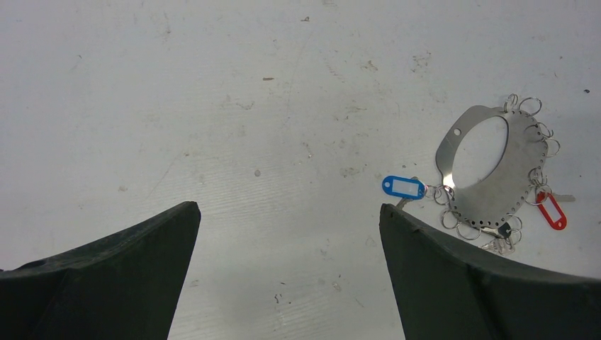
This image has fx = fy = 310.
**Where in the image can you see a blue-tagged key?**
(405,187)

